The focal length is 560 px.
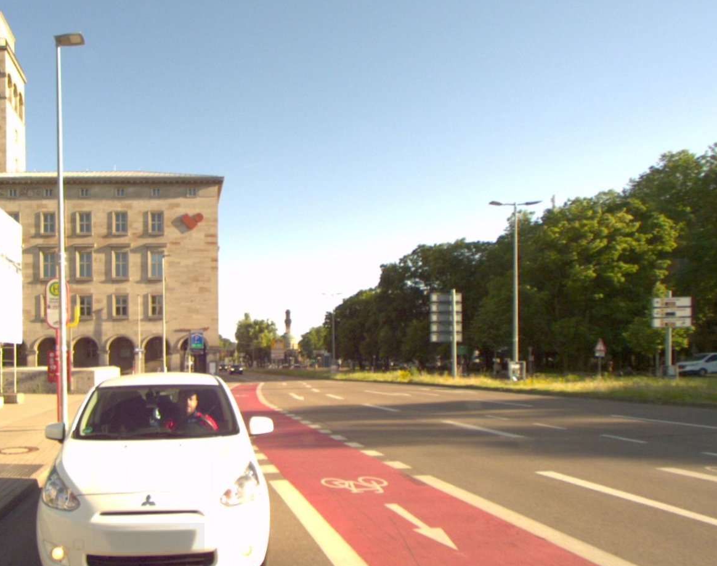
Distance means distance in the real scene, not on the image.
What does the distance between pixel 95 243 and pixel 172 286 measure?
340 inches

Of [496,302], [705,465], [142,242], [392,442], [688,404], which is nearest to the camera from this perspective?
[705,465]

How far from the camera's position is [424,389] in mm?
28829

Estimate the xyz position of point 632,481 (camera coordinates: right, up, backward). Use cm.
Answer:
(332, -260, -821)

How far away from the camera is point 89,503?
3.14m

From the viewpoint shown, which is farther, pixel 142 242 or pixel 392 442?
pixel 142 242

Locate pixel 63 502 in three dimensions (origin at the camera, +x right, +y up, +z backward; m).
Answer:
(-1.87, -1.39, -3.11)

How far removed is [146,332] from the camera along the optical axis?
52145mm

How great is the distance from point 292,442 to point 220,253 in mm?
46428

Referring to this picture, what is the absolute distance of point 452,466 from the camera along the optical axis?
9.07m

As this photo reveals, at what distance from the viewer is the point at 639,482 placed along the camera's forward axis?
819cm

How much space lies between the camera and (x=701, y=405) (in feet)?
57.4

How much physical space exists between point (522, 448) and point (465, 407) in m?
8.27

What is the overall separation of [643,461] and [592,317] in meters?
54.9

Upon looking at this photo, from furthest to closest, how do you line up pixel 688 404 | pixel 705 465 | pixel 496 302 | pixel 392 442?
pixel 496 302 → pixel 688 404 → pixel 392 442 → pixel 705 465

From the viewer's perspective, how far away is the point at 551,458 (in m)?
9.92

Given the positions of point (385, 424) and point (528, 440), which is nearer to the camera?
point (528, 440)

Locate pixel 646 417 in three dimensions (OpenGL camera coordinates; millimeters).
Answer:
(6531, -3378, -15797)

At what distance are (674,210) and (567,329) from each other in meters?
17.0

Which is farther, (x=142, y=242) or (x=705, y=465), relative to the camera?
(x=142, y=242)

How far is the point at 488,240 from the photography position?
81224 mm

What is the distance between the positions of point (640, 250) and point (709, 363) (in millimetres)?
12599

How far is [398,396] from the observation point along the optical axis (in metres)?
23.9
